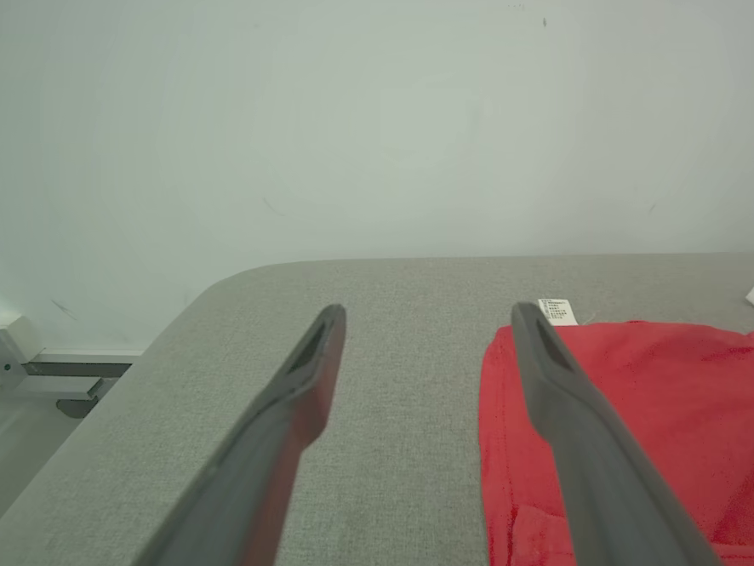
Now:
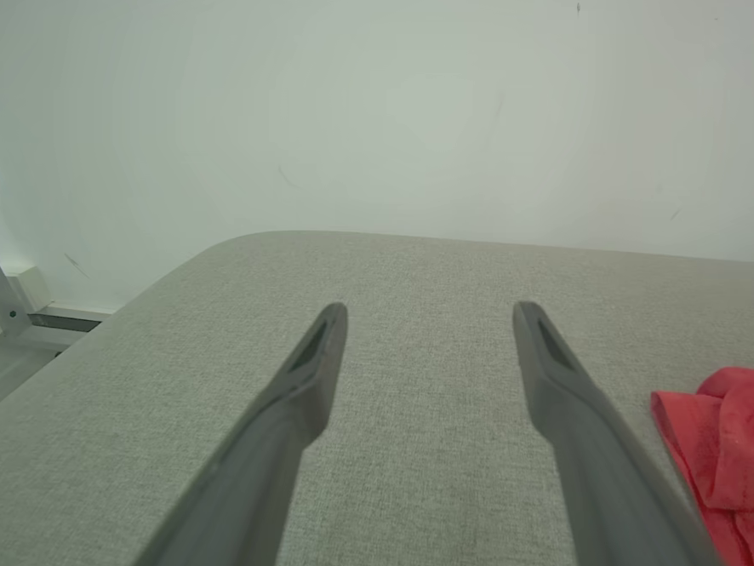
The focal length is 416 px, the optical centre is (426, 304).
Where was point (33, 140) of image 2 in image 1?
[8, 192]
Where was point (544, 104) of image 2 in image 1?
[518, 117]
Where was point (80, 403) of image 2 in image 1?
[121, 475]
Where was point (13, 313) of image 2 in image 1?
[7, 366]
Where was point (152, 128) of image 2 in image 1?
[131, 169]
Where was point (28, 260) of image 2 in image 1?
[15, 310]
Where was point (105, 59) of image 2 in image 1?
[75, 105]
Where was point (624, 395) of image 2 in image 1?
[626, 411]
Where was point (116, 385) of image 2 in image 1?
[152, 453]
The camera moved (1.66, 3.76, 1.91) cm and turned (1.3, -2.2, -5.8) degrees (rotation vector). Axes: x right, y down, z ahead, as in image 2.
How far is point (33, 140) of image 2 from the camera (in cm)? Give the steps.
Same point in image 1: (8, 192)
Lens distortion: too large to triangulate
Depth by eye ≈ 68.3 cm
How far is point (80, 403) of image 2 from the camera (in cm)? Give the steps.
Same point in image 1: (121, 475)
Lens distortion: too large to triangulate
Depth by eye ≈ 26.2 cm
